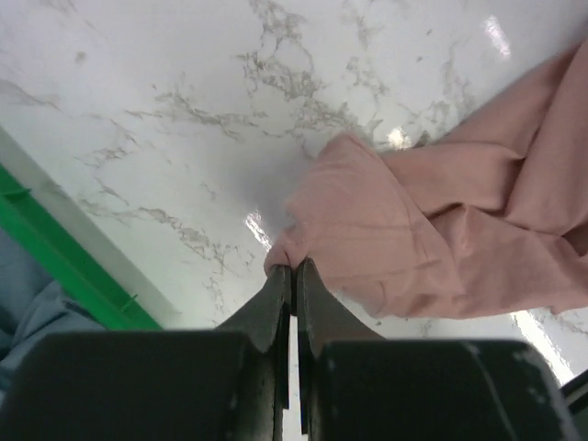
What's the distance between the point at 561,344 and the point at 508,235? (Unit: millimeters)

163

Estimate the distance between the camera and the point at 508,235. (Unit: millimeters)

295

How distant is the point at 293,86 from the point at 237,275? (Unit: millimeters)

174

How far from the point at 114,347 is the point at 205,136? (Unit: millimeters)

295

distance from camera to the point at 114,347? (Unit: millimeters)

33

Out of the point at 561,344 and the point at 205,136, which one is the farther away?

point at 561,344

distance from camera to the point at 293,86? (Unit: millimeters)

304

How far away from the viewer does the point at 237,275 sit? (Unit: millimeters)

332

